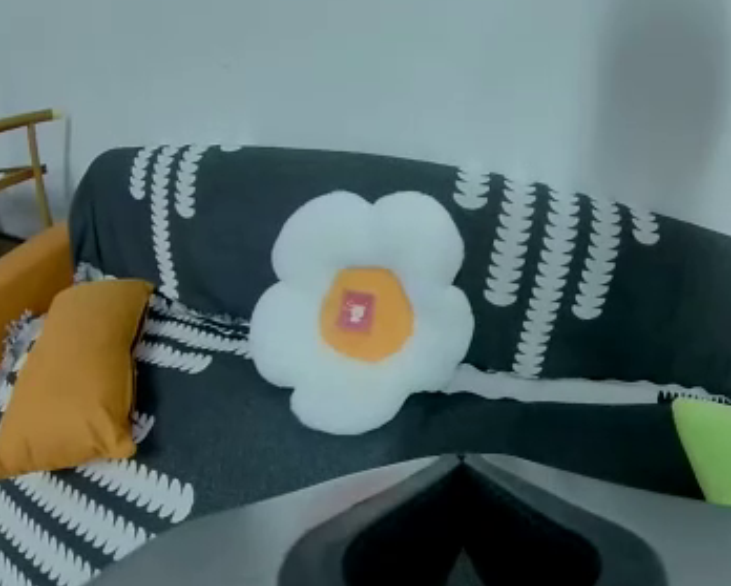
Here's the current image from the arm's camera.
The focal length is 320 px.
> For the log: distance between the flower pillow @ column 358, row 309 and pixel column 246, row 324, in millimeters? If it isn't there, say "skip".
258 mm
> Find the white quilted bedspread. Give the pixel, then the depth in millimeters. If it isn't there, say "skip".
skip
